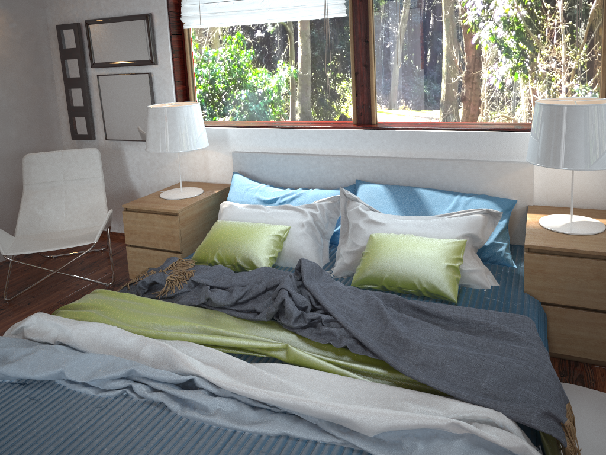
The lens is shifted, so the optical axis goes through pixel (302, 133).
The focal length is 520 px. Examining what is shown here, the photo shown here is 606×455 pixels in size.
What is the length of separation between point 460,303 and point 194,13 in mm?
2530

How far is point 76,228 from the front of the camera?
353 centimetres

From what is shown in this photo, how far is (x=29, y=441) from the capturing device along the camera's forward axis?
4.97ft

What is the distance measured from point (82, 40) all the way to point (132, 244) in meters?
1.69

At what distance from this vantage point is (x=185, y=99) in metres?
3.78

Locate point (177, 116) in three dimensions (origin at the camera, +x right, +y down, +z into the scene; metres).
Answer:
(-0.76, -0.11, 3.15)

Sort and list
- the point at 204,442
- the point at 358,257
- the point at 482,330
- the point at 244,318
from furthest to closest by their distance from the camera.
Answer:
1. the point at 358,257
2. the point at 244,318
3. the point at 482,330
4. the point at 204,442

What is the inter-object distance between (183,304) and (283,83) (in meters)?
1.70

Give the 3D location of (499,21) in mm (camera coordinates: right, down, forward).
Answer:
(1082, -619, 2840)

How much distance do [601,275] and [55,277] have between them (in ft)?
10.4

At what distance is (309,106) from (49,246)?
5.99 ft

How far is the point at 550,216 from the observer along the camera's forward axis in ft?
8.34

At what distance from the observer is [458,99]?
3.00 metres

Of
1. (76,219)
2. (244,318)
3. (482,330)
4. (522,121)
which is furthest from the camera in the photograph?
(76,219)

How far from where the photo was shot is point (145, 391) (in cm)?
165

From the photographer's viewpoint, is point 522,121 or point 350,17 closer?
point 522,121

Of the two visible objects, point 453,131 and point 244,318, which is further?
point 453,131

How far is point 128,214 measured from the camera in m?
3.18

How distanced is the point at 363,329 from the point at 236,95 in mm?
2179

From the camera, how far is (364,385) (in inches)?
62.7

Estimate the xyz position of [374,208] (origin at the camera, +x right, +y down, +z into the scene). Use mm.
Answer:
(399, 413, 2865)

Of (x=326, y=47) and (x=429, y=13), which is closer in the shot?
(x=429, y=13)

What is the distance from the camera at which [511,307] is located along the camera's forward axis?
6.99ft
